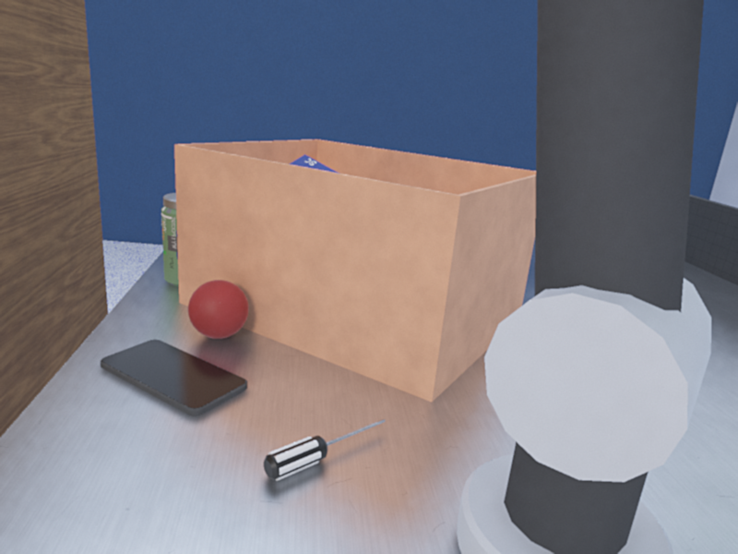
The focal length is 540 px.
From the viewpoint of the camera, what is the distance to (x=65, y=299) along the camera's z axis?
1386 mm

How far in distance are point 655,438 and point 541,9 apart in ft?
0.774

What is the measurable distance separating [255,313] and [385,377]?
0.197 meters

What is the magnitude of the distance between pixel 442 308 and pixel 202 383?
256 millimetres

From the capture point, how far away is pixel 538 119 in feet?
1.035

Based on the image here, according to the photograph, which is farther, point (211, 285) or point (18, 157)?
point (18, 157)

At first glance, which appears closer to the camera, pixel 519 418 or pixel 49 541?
pixel 519 418

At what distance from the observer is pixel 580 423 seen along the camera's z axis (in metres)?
0.297

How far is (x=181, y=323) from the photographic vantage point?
702 millimetres

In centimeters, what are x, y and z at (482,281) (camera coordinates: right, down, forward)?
(13.1, 0.5, 61.9)

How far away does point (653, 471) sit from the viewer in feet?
1.611

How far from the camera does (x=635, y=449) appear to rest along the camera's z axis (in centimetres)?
28.2

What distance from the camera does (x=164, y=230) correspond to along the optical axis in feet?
2.626

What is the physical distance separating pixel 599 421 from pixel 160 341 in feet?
1.651

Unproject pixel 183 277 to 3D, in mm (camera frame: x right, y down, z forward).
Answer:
(-258, 1, 749)

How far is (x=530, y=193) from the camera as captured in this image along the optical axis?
701 mm

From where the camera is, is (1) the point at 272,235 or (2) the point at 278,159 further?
(2) the point at 278,159
